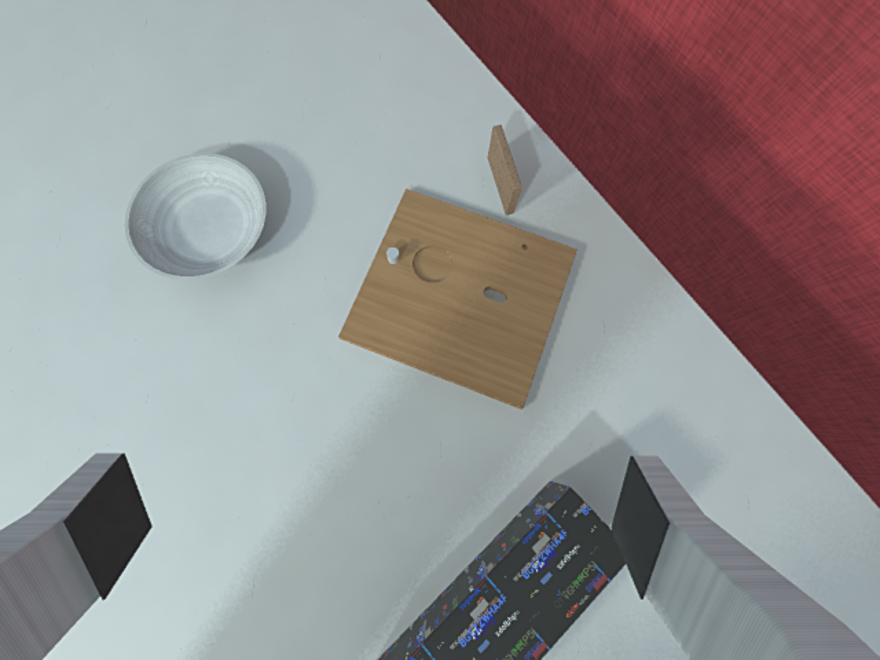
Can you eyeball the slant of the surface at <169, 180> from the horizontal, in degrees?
48 degrees
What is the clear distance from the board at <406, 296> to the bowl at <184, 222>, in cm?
9 cm
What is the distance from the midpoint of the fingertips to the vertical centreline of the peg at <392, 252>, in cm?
17 cm
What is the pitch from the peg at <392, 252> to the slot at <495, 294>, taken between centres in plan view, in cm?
9 cm
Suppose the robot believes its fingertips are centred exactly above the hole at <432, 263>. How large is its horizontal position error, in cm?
16 cm
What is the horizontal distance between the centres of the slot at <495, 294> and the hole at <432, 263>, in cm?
6 cm
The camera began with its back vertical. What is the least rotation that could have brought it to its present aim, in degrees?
76 degrees
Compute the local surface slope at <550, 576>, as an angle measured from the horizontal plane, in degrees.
0 degrees
